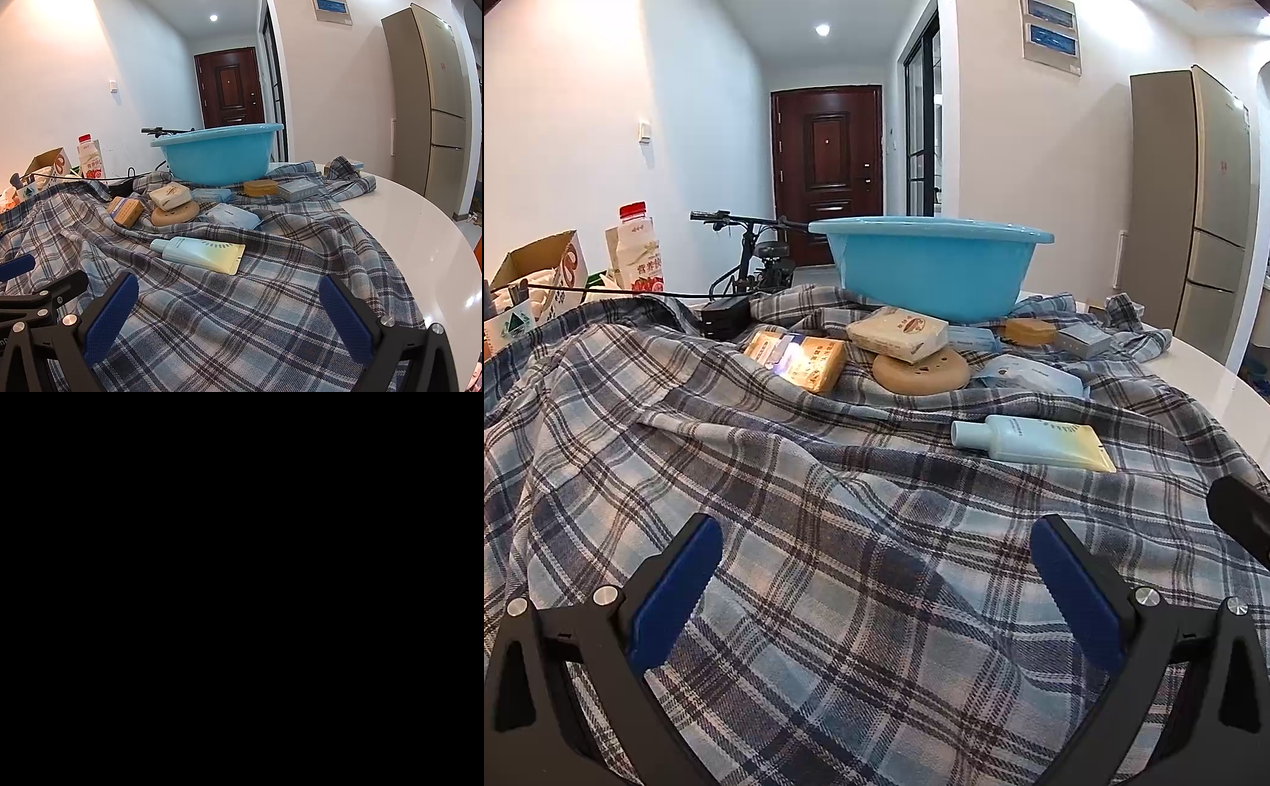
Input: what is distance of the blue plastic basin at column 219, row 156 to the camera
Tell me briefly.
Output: Somewhere near 38 cm.
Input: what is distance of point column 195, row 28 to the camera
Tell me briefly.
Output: Somewhere near 272 cm.
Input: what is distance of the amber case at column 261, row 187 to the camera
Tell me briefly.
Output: Somewhere near 38 cm.
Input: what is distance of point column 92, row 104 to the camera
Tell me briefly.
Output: Somewhere near 104 cm.
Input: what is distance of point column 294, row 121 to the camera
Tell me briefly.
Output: Somewhere near 154 cm.
